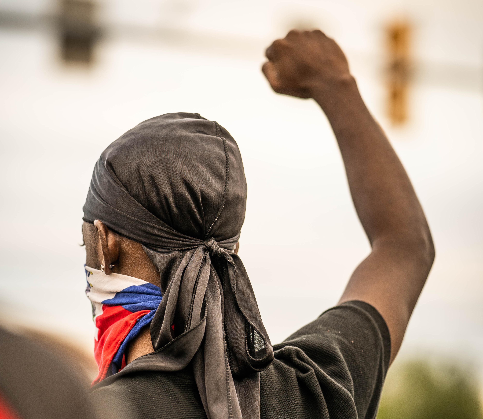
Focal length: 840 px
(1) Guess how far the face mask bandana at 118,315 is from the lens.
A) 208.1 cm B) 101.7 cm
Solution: B
